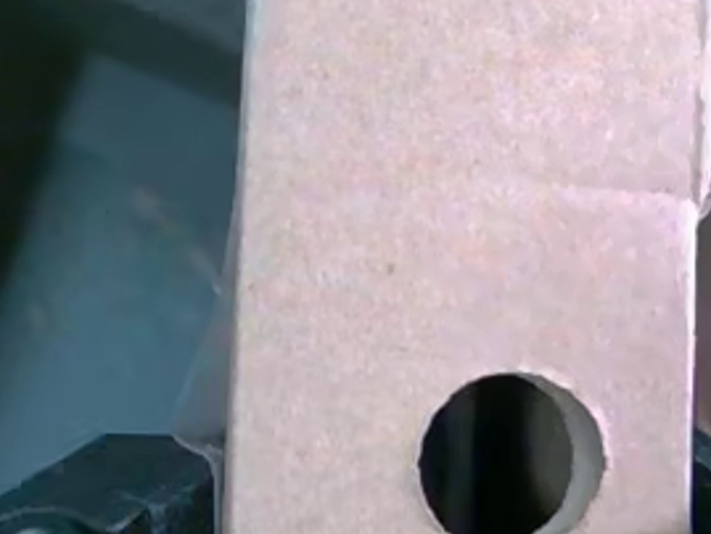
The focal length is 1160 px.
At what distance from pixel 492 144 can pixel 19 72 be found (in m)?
0.380

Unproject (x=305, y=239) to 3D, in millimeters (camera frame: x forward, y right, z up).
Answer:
(122, -5, 3)

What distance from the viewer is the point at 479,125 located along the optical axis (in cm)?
12.5

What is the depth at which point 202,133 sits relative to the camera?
465 millimetres

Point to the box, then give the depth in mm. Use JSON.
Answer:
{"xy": [466, 231], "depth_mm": 124}

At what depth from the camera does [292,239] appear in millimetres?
122

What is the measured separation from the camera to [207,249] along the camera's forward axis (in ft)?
1.537

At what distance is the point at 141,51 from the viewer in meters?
0.438

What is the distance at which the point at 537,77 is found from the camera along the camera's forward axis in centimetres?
12.6

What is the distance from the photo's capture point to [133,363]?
467mm

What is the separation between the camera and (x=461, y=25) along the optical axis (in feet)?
0.414

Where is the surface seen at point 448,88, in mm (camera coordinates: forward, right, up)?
(125, 10, 19)
